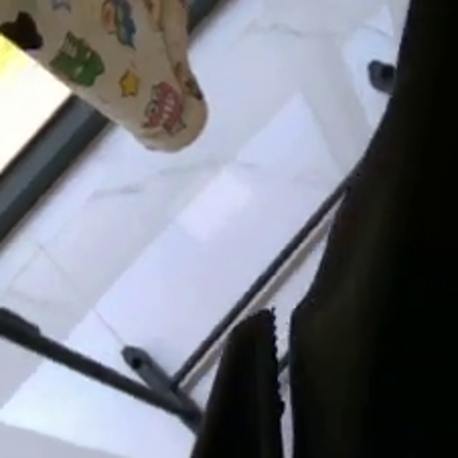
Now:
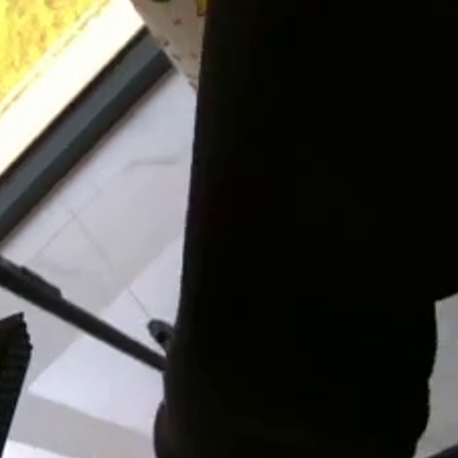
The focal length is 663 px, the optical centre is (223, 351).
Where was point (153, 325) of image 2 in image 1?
[126, 351]
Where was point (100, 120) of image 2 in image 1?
[57, 145]
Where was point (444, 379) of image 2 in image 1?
hidden
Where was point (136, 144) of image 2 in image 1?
[94, 168]
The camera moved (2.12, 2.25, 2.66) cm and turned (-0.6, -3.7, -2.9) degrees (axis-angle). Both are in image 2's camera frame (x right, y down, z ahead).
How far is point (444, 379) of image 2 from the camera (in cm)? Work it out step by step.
Same point in image 1: hidden, so can't triangulate
Depth by eye ≈ 108.8 cm
